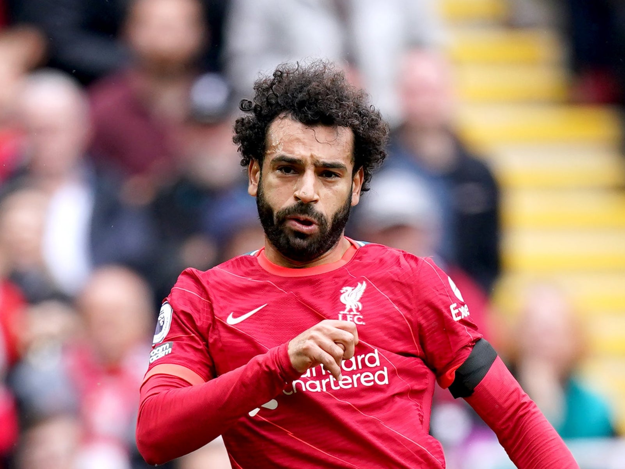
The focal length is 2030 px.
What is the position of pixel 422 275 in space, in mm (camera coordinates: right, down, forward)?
(330, 121, 6070)

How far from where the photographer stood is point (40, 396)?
12133mm

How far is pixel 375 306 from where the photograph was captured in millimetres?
5949

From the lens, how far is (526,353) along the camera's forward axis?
13.3 meters

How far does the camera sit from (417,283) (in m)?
6.04

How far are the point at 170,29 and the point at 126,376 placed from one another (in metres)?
2.61

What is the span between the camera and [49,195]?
1262cm

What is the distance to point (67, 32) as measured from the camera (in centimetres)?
1343

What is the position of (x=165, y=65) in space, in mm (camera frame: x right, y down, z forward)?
(-983, -1130, 13578)

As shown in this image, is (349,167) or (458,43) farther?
(458,43)

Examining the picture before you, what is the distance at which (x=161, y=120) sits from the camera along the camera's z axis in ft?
43.7

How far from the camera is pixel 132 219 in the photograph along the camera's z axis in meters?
12.8

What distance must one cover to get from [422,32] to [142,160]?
2.73 m

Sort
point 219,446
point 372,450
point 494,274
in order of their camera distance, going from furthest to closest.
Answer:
point 494,274 → point 219,446 → point 372,450

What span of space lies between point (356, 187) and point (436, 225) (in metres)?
7.35

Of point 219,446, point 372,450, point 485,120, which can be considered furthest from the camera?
point 485,120

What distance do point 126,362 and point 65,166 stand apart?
136 cm

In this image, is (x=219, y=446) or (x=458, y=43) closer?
(x=219, y=446)

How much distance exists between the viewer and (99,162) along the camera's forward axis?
13.0 meters

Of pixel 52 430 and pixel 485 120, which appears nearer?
pixel 52 430

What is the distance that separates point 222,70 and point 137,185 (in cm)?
133

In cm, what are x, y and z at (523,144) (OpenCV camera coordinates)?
(174, -74, 1673)

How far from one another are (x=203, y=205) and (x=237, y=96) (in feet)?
3.21
